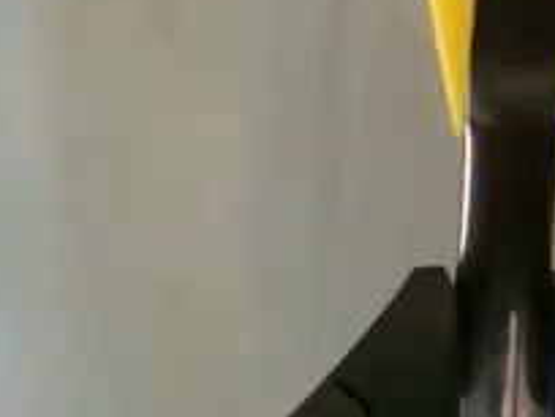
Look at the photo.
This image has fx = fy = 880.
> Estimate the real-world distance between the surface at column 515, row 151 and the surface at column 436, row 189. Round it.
6 cm
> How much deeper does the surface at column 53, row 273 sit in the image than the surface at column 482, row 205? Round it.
9 cm
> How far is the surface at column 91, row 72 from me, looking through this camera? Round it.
17 cm
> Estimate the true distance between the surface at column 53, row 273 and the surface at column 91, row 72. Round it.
4 cm
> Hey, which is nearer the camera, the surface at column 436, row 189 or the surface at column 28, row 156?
the surface at column 436, row 189
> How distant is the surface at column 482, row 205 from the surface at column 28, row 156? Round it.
11 cm
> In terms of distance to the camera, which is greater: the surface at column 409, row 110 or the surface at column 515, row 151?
the surface at column 409, row 110
